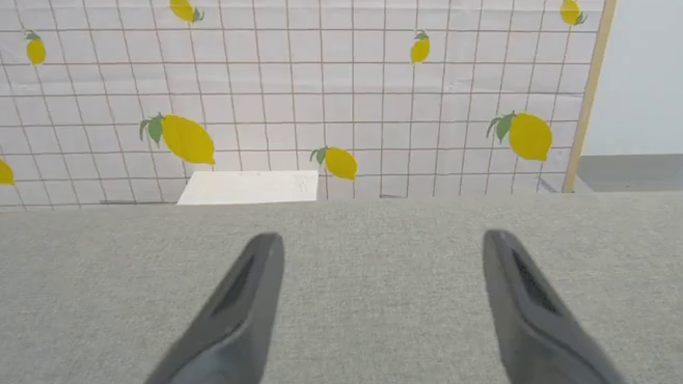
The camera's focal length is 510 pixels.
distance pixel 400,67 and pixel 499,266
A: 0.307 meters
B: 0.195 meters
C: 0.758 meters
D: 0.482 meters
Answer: C
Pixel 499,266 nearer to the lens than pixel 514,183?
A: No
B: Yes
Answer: B
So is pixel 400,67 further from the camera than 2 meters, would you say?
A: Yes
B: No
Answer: B
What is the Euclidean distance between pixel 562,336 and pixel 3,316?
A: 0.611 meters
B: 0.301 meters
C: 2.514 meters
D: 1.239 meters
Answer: B
